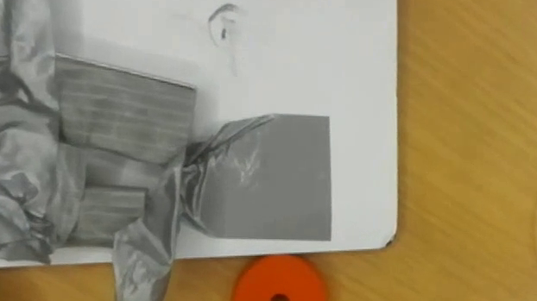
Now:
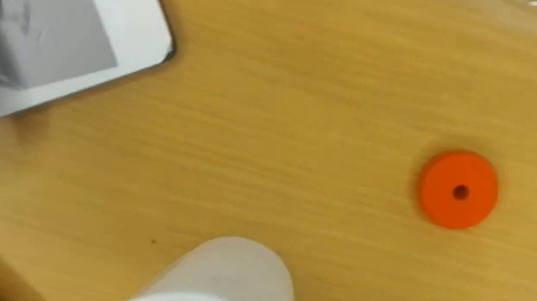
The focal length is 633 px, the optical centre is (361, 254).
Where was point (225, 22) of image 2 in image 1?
[450, 224]
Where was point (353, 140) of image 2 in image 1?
out of view
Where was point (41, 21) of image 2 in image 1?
[266, 174]
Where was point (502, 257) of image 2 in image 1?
out of view
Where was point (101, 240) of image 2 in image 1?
out of view
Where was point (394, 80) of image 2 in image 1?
out of view
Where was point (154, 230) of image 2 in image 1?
out of view
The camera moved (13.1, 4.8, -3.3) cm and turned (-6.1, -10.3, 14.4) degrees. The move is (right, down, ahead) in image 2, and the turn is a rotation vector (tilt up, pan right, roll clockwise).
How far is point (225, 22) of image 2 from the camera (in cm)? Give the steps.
Same point in image 1: (450, 224)
Lens distortion: small
Without the rotation = (450, 224) rotated by (6.1, 10.3, -14.4) degrees = (551, 116)
Shift in x = 551 - 225 = 326 px
Pixels from centre = 551 - 361 = 190 px
Depth = (focal length * move right - pixels from centre * move ahead) / shift = (633 * 13.1 - 190 * (-3.3)) / 326 = (8292.3 - (-627)) / 326 = 8919.3 / 326 = 27.4 cm
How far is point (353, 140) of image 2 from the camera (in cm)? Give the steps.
Same point in image 1: out of view, so can't triangulate
Depth: about 29.3 cm
